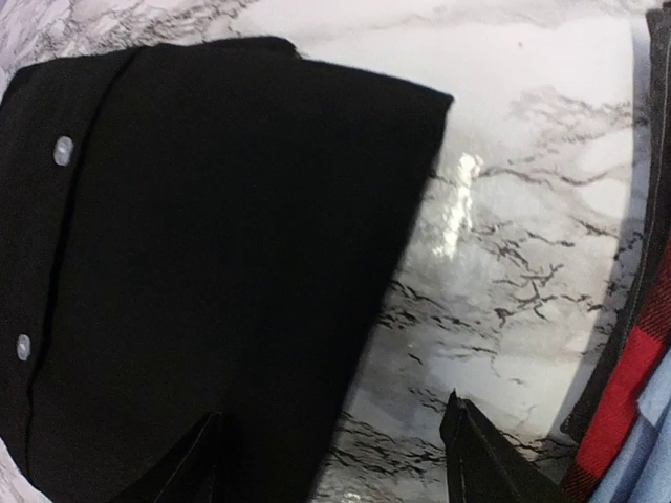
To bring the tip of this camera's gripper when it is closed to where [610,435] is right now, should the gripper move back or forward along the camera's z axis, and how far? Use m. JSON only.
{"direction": "back", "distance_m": 0.031}

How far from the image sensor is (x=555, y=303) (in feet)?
0.305

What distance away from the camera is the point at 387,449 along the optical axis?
102 mm

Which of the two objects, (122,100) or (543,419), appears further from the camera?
(122,100)

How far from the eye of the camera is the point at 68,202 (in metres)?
0.112

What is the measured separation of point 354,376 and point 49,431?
129 mm

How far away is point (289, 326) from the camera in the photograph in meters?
0.101

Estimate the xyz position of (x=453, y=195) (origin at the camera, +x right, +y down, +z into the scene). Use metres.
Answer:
(0.039, -0.016, 0.105)

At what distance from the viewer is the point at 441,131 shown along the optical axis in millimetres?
106

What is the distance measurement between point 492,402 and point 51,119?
7.98 inches

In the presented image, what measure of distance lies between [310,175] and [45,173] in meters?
0.115

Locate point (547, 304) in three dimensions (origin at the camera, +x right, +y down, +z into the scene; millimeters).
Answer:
(66, 17, 94)

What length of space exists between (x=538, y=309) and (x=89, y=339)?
0.493ft

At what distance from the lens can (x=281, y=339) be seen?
0.332 ft

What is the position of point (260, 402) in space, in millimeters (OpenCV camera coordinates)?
(-20, 46, 101)

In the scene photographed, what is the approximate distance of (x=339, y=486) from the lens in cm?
10.4

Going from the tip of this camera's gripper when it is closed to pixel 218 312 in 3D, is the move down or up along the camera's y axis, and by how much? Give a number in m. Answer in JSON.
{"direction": "up", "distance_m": 0.033}

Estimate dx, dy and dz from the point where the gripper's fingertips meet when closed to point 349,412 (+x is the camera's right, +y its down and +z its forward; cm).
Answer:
(0.6, 0.0, 1.3)

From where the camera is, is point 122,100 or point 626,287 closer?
point 626,287

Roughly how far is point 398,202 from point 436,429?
0.230 ft

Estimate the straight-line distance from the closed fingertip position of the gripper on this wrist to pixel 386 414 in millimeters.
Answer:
20

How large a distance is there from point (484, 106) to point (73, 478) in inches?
8.31

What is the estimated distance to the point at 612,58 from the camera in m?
0.092

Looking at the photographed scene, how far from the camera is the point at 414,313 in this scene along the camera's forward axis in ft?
0.344
